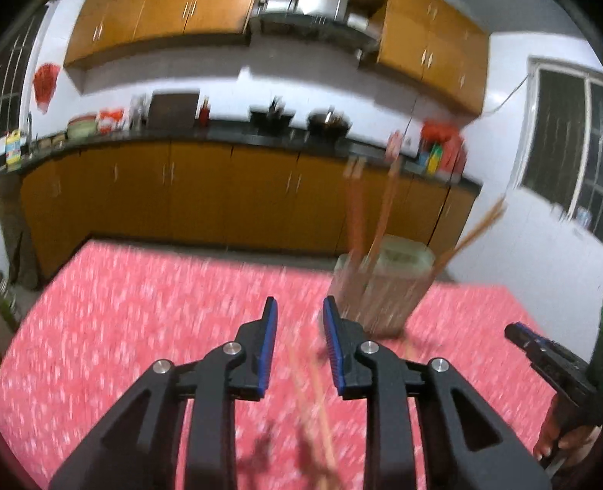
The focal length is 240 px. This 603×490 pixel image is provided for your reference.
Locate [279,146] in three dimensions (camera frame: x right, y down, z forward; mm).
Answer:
(-122, -540, 1210)

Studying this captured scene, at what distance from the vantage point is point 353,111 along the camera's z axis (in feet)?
5.388

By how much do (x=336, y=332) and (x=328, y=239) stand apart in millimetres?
1497

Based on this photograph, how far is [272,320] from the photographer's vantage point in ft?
0.321

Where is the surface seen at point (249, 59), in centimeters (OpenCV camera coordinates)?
(-38.8, -138.9, 132.3)

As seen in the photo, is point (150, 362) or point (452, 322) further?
point (452, 322)

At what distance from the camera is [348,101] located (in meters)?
1.592

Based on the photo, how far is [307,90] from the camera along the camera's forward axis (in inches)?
59.79

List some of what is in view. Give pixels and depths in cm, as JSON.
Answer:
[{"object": "utensil holder", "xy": [382, 292], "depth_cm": 27.4}, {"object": "red floral cloth", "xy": [110, 341], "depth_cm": 22.0}]

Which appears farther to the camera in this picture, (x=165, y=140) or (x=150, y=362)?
(x=165, y=140)

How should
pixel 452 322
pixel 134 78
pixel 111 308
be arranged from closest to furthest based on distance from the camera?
pixel 111 308
pixel 452 322
pixel 134 78

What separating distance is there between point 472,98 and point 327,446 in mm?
2319

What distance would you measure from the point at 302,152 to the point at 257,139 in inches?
10.41

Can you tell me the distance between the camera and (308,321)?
34.9cm

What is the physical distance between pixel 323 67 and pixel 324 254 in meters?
1.453

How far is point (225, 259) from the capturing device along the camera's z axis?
4.769 ft

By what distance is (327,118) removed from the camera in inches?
53.35

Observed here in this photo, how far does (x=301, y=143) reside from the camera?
1278 mm
